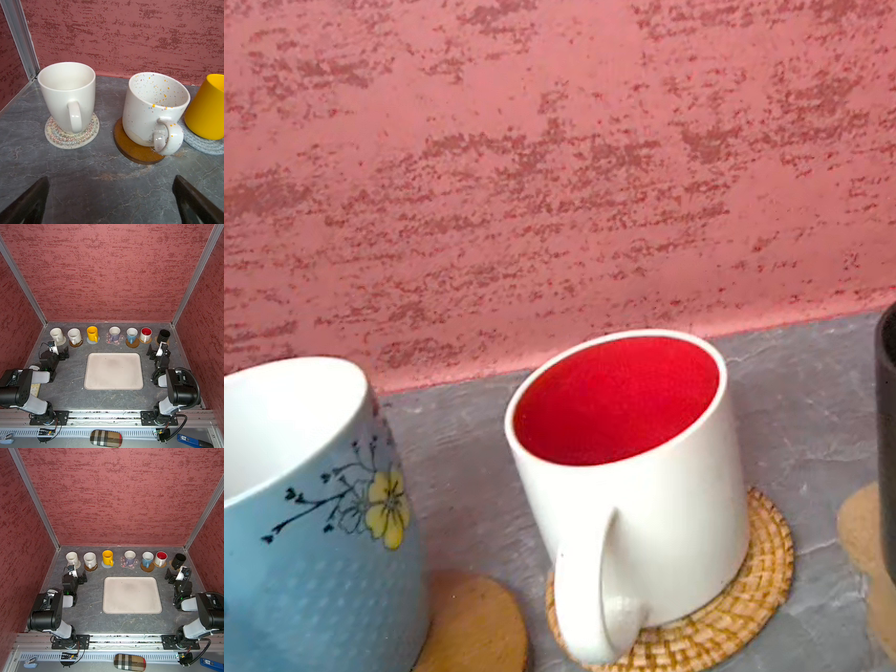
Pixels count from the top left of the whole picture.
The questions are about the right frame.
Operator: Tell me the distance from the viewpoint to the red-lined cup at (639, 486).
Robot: 23.9 cm
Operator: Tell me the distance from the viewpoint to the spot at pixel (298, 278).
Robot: 51.2 cm
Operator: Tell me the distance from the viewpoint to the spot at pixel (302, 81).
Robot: 45.1 cm
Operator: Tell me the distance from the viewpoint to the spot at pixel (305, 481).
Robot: 23.3 cm
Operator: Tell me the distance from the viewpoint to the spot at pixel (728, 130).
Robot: 42.9 cm
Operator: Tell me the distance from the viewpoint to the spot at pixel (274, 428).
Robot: 29.6 cm
